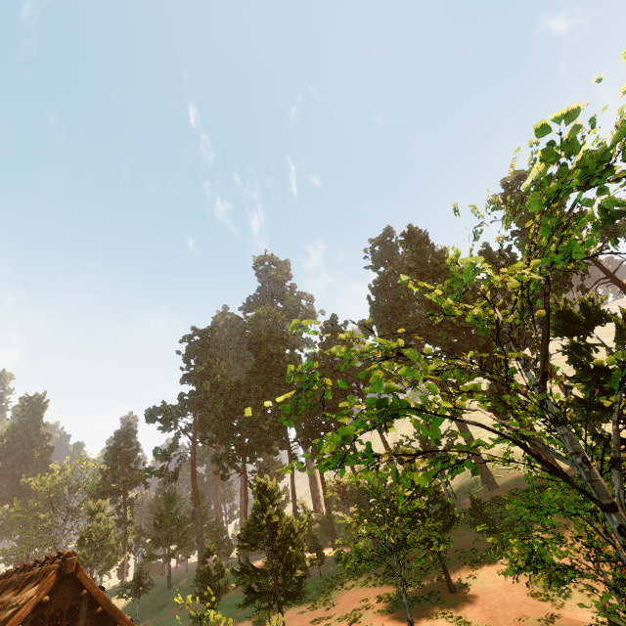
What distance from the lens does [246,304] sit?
7662 cm

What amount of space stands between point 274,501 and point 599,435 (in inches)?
714

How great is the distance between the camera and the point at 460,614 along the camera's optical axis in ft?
56.9

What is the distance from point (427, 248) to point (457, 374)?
3799cm

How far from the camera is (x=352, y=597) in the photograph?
24.4 metres

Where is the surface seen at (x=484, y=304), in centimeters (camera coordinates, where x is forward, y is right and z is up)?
(1035, 568, 27)

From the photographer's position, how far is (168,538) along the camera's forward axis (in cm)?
4372

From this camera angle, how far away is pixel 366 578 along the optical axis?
26.5 m

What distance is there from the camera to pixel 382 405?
23.2 feet

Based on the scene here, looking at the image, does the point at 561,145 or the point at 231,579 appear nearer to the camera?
the point at 561,145

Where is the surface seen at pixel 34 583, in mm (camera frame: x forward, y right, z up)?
(14008, -12454, -12104)

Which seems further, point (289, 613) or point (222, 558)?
point (222, 558)

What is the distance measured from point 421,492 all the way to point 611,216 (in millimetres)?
21181

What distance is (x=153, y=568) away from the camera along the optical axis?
60.7 m

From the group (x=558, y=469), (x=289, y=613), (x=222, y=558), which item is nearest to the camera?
(x=558, y=469)

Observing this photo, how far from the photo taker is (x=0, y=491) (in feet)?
214

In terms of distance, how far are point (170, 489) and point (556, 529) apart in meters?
67.5

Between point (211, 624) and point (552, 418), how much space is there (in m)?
10.0

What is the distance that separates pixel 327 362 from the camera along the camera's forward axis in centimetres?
4750

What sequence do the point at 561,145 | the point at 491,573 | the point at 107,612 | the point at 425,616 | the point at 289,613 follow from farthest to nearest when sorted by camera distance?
the point at 289,613 → the point at 491,573 → the point at 425,616 → the point at 107,612 → the point at 561,145

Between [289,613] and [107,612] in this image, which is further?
[289,613]

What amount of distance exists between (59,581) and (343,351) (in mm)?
17217

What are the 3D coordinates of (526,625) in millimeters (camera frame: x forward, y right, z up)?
(14742, 10066, -14719)
